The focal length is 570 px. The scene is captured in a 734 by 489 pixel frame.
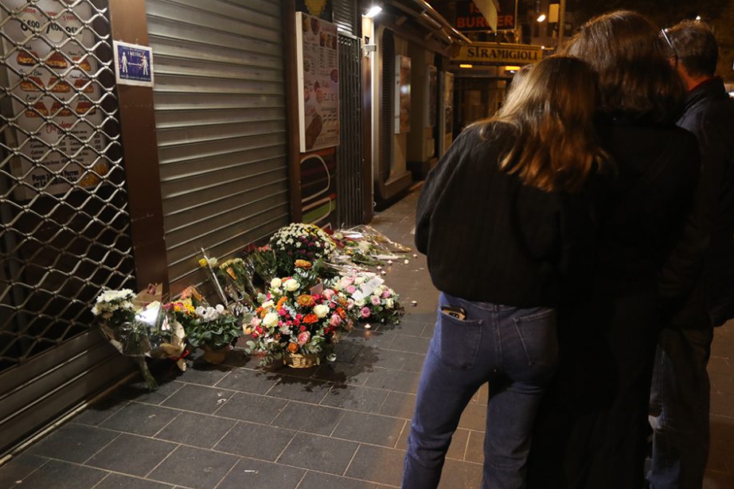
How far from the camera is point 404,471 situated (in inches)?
93.5

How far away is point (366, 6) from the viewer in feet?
29.1

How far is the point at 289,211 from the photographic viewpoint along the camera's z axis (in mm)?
6924

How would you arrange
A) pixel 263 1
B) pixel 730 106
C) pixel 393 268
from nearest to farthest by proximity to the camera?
1. pixel 730 106
2. pixel 263 1
3. pixel 393 268

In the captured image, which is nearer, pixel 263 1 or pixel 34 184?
pixel 34 184

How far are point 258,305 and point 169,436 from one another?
6.54 ft

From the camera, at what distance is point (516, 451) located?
86.8 inches

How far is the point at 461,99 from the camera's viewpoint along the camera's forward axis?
27.4m

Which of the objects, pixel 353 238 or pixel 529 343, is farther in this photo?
pixel 353 238

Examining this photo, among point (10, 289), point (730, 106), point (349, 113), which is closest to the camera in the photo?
point (730, 106)

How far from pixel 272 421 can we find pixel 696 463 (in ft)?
7.64

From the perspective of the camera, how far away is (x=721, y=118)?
2.48 meters

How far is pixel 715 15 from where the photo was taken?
91.2 ft

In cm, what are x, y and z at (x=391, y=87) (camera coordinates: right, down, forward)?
(50, -326, 1184)

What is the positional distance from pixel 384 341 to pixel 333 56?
4.28 m

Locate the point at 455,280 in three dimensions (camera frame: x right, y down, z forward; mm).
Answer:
(309, 124, 2005)

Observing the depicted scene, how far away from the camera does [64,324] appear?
12.2ft

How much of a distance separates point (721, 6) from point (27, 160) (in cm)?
3222

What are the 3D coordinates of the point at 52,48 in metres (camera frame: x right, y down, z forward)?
(-1.88, -1.17, 3.40)

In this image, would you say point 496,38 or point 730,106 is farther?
point 496,38

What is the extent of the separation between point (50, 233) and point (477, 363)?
2.83 m

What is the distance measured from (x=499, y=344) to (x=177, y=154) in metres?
3.62

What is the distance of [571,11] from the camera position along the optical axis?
3518 cm
